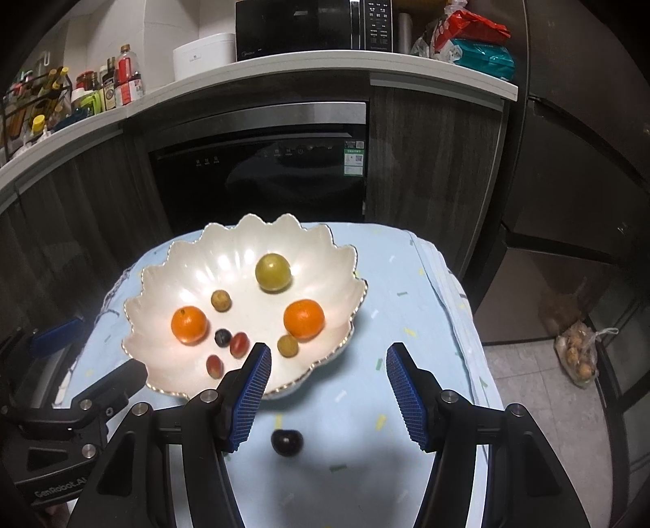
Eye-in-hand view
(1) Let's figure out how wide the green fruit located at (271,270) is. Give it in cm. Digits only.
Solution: 4.4
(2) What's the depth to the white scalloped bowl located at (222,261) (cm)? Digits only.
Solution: 34.6
